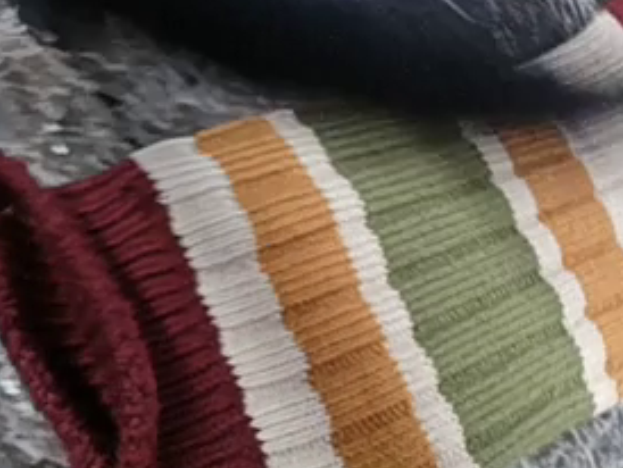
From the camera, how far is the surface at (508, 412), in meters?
~0.136 m.
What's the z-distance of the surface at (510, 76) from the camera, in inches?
~6.8 in.
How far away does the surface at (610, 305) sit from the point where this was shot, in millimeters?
~151 mm.
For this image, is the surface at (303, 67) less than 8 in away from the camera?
Yep.
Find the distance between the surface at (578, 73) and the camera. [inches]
~7.0 in.
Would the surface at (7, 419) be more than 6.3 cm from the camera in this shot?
Yep.
